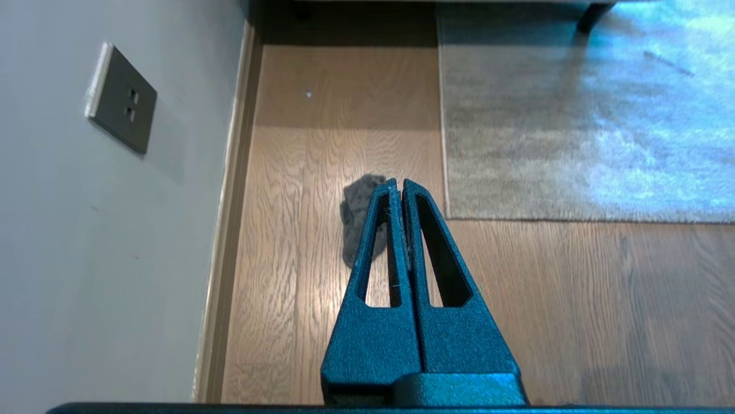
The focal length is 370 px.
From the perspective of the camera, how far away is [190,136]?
54.9cm

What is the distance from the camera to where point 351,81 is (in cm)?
81.8

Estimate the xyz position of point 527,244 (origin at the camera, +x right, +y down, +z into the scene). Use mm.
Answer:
(311, 58, 719)

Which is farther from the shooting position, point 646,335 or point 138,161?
point 646,335

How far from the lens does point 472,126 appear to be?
2.554ft

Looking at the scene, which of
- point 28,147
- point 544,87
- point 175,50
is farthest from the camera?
point 544,87

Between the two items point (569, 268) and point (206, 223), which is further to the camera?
point (569, 268)

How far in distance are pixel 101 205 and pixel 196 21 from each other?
33.9cm

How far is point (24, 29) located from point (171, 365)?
1.377ft

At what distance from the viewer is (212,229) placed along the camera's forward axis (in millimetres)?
634

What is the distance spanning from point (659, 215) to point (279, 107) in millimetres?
792

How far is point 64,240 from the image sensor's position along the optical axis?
0.324 m

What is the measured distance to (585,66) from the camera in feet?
2.689

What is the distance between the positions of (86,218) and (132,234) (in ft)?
0.235

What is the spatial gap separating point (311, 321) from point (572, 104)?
0.695 m

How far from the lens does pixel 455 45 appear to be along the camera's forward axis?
2.733 feet

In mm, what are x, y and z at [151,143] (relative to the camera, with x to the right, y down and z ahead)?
(-255, -84, 449)

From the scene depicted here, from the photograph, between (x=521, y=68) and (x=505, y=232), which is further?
(x=521, y=68)

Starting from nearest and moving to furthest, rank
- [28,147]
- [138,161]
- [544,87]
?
[28,147]
[138,161]
[544,87]

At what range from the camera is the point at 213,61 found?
626mm

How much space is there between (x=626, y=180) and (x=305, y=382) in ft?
2.382

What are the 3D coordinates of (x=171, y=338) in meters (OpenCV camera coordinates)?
(-0.265, 0.171, 0.518)

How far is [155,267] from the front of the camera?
0.468 metres
